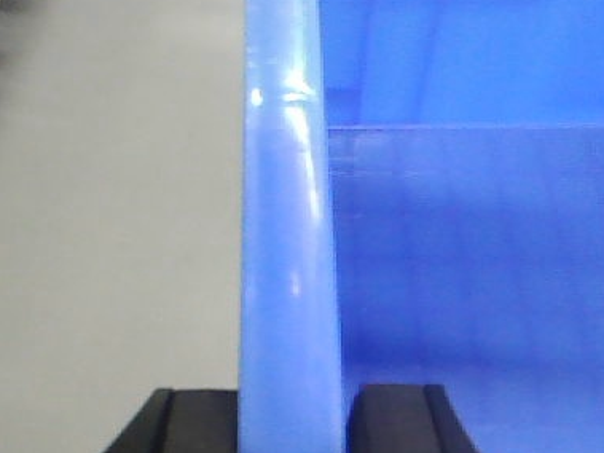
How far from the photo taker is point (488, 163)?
1.108 ft

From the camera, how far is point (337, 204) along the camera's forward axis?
33.2 centimetres

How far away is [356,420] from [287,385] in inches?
0.40

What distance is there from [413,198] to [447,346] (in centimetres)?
7.3

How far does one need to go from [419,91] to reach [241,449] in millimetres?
258

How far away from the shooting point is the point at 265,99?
0.116 m

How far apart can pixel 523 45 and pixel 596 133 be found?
0.201 feet

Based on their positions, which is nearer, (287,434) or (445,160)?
(287,434)

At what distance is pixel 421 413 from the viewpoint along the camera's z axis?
0.102 metres

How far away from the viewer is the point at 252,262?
10.6 centimetres

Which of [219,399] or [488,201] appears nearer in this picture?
[219,399]

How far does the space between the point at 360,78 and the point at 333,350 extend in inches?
9.11

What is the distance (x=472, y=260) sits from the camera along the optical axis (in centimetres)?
31.6

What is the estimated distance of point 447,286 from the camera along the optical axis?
310mm

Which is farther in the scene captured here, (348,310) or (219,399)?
(348,310)

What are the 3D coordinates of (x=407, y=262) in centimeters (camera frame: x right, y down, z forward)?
(4.3, 1.4, 32.1)

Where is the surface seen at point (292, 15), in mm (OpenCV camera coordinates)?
(-2, -35, 128)

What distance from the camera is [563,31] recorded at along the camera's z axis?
309mm

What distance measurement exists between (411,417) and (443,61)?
238 millimetres

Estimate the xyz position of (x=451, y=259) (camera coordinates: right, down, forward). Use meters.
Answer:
(0.060, 0.013, 0.316)

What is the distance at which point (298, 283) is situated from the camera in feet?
0.347
